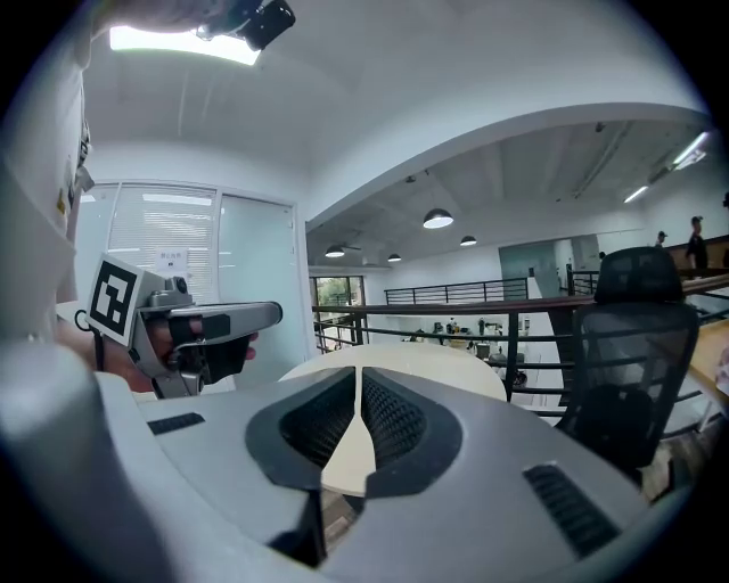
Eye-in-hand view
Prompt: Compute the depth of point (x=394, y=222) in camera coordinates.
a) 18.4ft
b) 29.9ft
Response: a

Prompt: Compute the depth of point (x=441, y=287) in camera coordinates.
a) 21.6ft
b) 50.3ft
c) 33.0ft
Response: a

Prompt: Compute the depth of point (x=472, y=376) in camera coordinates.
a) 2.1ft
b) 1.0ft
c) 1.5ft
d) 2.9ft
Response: a

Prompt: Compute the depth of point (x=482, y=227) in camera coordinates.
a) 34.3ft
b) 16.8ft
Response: b

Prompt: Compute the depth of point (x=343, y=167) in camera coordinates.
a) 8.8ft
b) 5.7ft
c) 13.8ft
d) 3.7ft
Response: b

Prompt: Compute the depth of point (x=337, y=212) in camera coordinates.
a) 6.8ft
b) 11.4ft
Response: a

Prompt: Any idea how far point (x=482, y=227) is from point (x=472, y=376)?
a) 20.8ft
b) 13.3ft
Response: a

